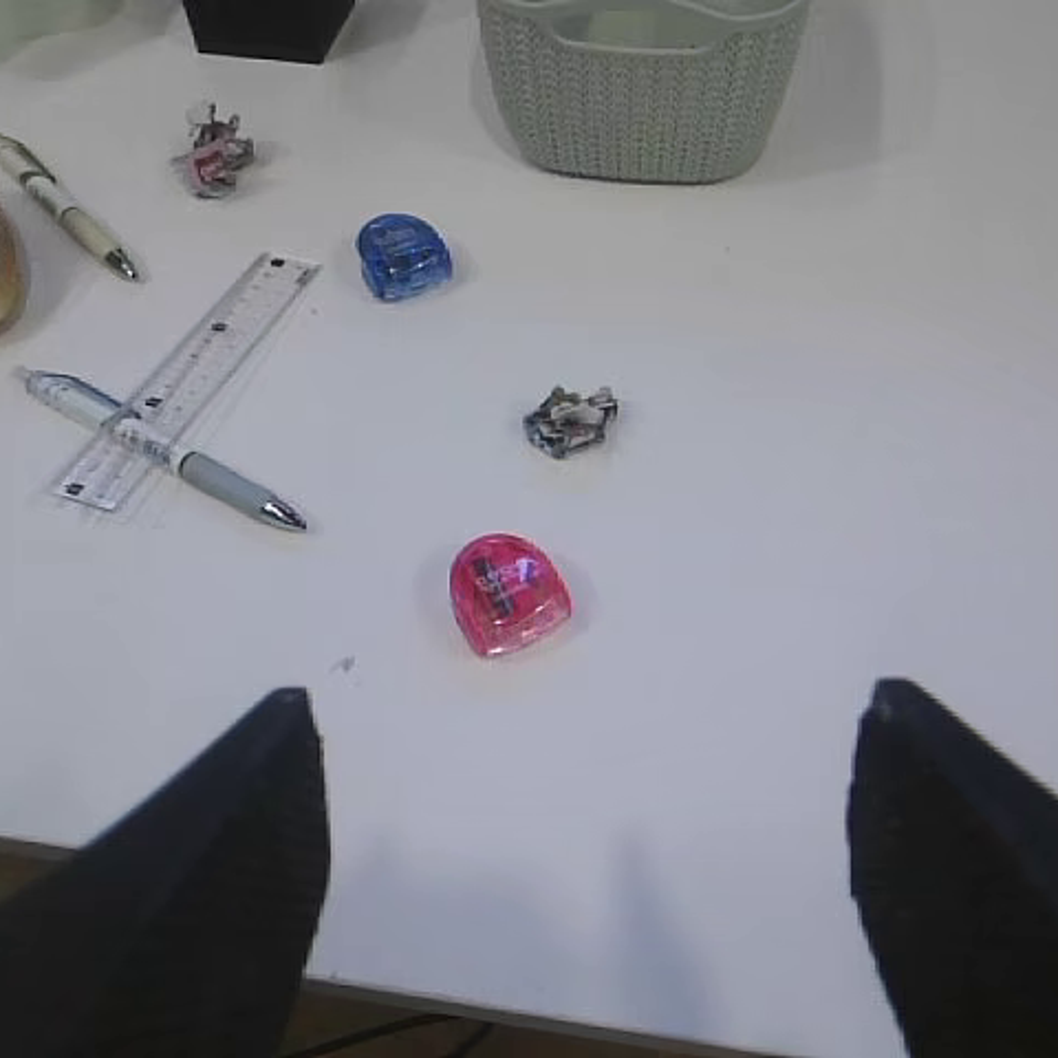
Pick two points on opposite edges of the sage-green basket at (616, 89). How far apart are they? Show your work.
Physical size ≈ 13.2 cm
Edges: (494, 91), (783, 91)
Size in the image = 783 − 494 = 289 px
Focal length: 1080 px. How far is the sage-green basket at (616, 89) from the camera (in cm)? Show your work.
Distance from the camera = focal length × physical size ÷ size in the image = 1080 × 13.2 ÷ 289 = 49.3 cm
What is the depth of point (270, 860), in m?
0.100
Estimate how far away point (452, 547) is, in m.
0.394
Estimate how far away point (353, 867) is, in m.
0.324
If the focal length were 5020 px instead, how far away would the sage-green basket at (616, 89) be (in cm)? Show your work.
Distance from the camera = focal length × physical size ÷ size in the image = 5020 × 13.2 ÷ 289 = 229.3 cm
